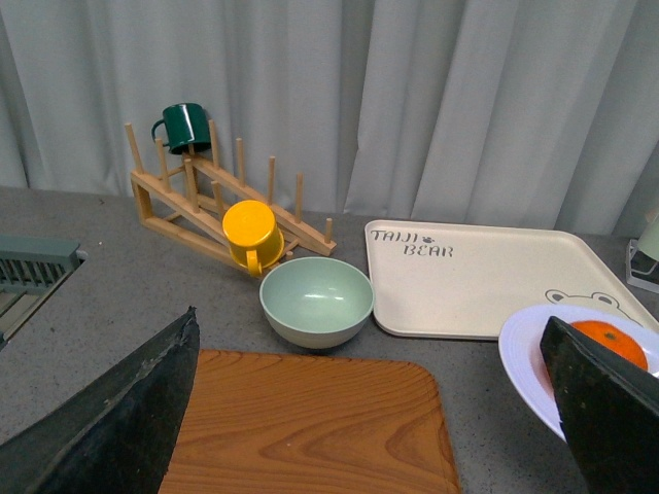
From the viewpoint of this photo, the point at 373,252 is 67.0 centimetres away.
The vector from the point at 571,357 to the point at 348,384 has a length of 37.0 centimetres.
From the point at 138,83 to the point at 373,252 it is 47.7 centimetres.
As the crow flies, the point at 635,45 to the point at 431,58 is 30.4 centimetres.
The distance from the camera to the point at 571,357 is 8.8 centimetres.
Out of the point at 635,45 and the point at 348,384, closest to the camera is the point at 348,384.
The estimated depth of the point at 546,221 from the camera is 76.0 centimetres.
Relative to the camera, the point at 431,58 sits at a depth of 62.6 centimetres.
